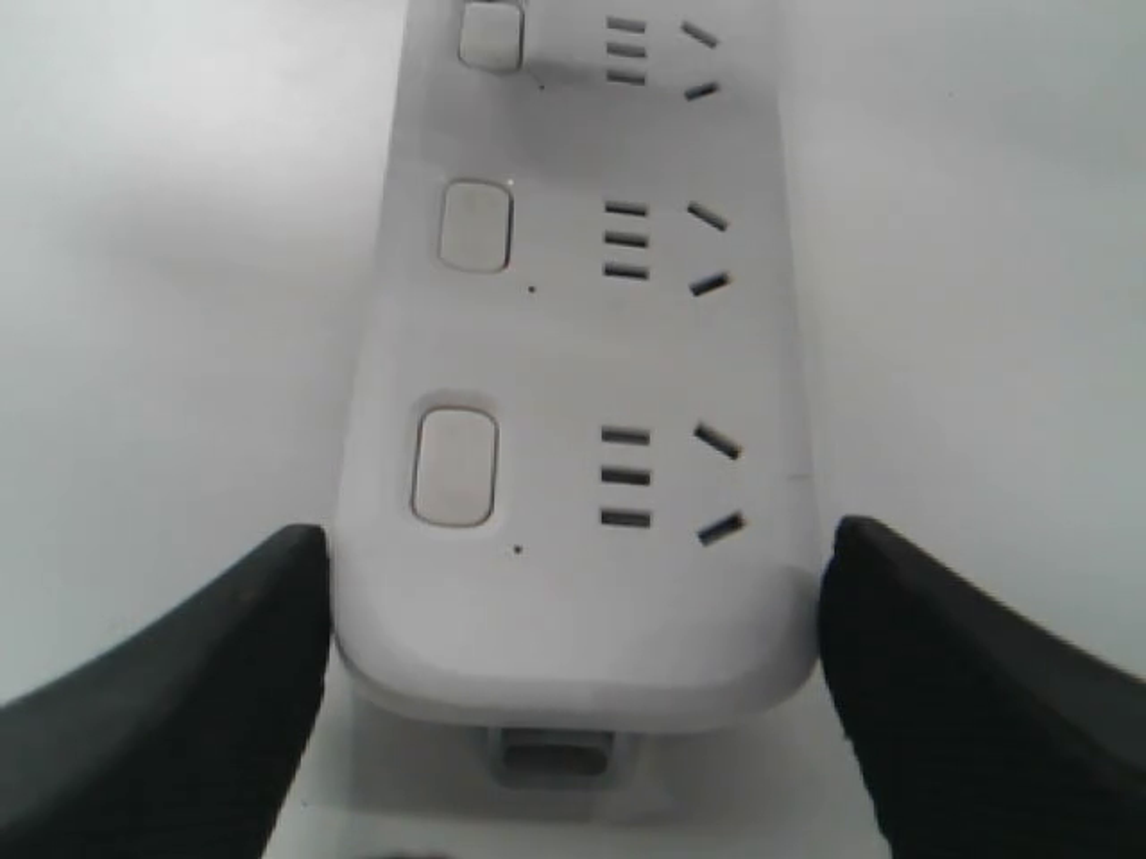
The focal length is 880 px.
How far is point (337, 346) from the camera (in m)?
0.17
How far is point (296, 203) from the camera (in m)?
0.18
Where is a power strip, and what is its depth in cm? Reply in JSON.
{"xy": [575, 528], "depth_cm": 11.4}
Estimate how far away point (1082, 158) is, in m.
0.22
